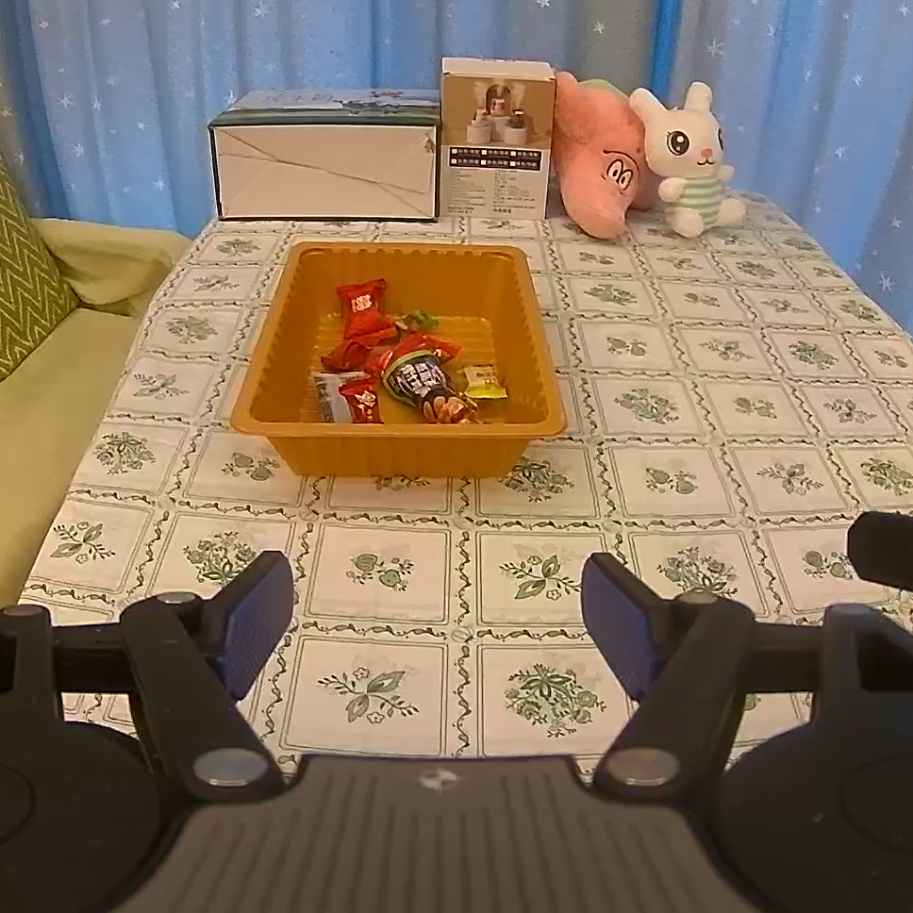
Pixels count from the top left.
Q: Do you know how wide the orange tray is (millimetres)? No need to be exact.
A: 212
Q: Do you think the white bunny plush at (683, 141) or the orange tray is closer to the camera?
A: orange tray
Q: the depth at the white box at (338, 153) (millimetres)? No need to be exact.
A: 785
